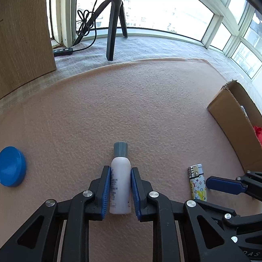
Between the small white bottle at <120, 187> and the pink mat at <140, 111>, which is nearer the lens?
the small white bottle
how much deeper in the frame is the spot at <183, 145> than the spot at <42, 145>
1.6 inches
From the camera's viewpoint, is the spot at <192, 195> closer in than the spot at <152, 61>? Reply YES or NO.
YES
